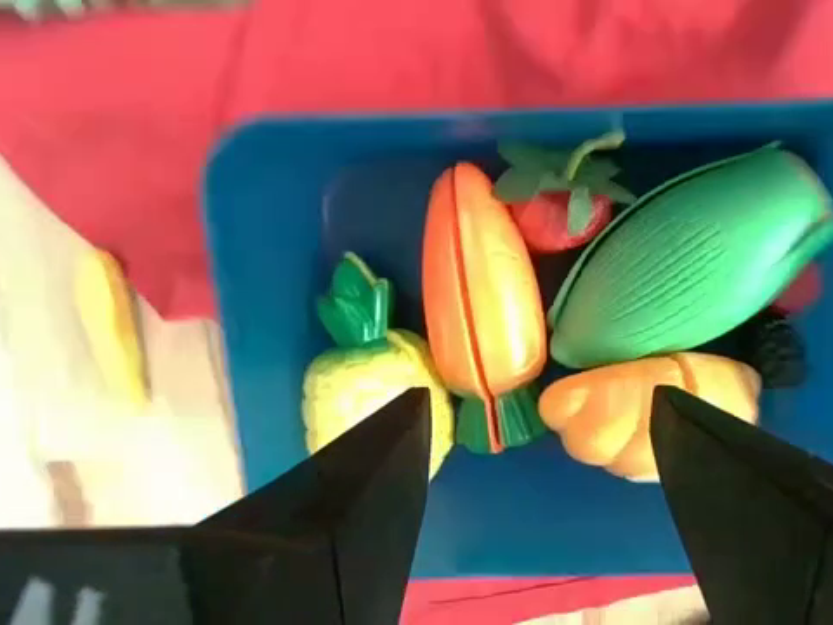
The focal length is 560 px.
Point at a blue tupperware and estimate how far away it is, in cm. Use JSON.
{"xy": [320, 181], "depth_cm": 18.9}
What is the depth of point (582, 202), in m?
0.165
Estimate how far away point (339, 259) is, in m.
0.198
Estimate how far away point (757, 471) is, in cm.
7.0
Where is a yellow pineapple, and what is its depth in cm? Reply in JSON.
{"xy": [377, 363], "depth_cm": 17.2}
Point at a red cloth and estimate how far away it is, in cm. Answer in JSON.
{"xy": [104, 96], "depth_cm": 18.5}
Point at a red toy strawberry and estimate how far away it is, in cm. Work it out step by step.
Position in the image: (559, 191)
Edges: (503, 201), (620, 187)
Apparent size = sqrt((620 - 503)**2 + (201 - 187)**2) = 118 px
Actual size ~ 3.5 cm
Distance from the camera = focal length * actual size / apparent size = 560 * 3.5 / 118 = 16.6 cm
